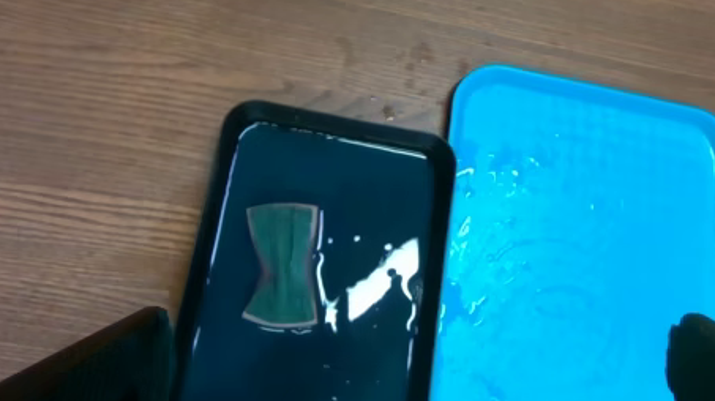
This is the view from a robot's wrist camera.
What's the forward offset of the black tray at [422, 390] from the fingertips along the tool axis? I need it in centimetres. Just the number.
20.5
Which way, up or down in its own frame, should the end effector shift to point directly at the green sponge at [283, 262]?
down
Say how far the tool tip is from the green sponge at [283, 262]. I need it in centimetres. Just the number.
31.3
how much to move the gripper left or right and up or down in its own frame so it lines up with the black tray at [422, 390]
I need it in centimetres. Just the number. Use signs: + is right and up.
[-0.1, -26.8]
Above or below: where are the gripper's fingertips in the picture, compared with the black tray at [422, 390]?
above
